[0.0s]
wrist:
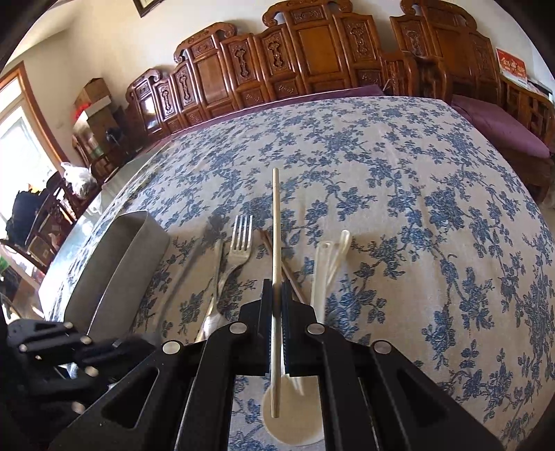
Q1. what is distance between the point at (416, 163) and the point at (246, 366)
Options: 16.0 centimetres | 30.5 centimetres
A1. 30.5 centimetres

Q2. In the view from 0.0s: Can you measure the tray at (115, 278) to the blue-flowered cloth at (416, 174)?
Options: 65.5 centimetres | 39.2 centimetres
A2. 39.2 centimetres

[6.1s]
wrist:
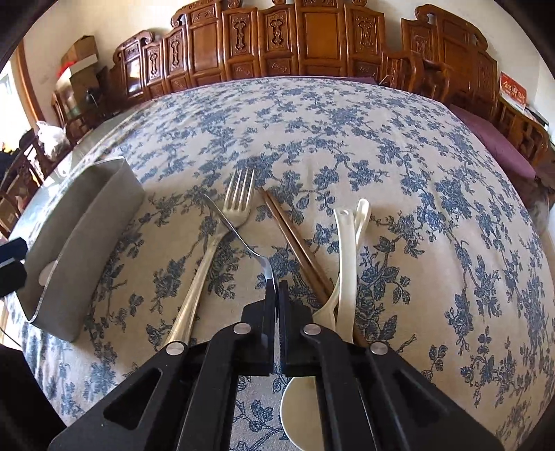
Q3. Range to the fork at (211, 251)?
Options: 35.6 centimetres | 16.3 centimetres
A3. 16.3 centimetres

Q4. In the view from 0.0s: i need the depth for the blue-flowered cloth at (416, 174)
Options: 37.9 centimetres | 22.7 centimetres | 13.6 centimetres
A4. 22.7 centimetres

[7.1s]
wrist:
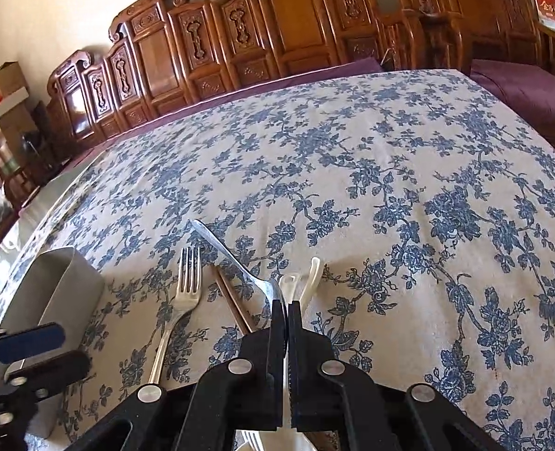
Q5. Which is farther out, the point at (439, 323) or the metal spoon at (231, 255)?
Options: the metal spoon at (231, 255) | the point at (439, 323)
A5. the metal spoon at (231, 255)

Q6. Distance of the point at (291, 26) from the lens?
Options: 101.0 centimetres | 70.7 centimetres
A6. 101.0 centimetres

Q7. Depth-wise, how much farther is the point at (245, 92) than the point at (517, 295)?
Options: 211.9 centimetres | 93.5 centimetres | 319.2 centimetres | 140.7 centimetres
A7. 93.5 centimetres

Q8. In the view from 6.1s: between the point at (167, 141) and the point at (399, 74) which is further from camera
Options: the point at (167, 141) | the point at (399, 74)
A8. the point at (399, 74)

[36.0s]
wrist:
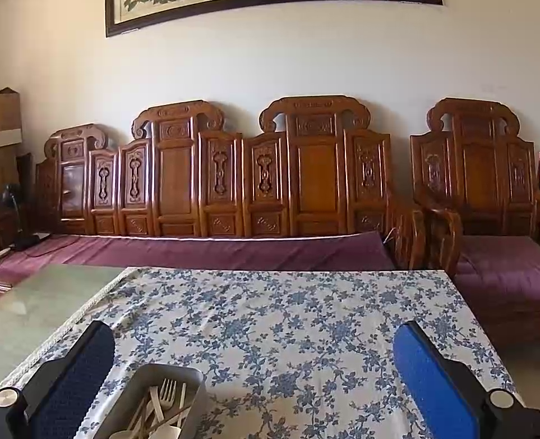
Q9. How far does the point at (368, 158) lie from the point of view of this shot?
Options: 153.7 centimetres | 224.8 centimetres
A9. 153.7 centimetres

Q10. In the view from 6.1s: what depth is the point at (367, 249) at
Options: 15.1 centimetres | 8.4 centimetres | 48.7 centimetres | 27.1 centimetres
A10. 15.1 centimetres

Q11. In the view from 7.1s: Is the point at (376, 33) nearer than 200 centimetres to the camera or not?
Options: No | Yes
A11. Yes

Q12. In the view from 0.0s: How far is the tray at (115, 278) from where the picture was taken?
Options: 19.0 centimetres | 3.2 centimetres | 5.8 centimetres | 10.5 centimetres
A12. 19.0 centimetres

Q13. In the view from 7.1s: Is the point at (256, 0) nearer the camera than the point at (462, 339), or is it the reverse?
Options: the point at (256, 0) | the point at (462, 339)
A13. the point at (462, 339)

